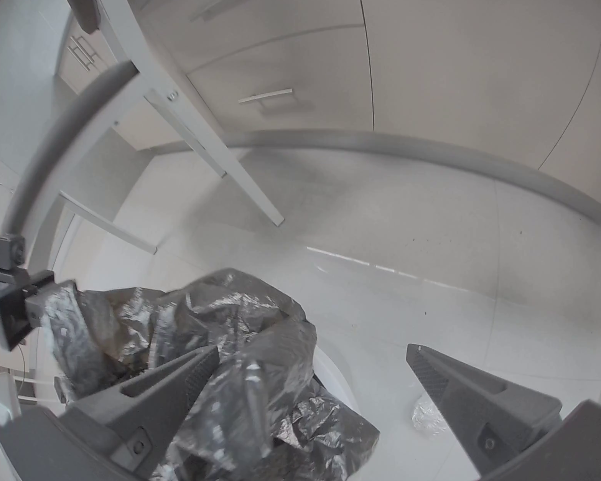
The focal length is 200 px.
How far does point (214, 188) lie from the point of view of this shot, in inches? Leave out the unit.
25.5
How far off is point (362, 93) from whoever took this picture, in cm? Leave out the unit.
31.9
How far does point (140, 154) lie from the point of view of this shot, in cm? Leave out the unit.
92.6
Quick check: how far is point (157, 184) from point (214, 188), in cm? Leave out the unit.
44.4
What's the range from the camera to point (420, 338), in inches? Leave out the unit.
11.9
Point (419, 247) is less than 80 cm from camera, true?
Yes.
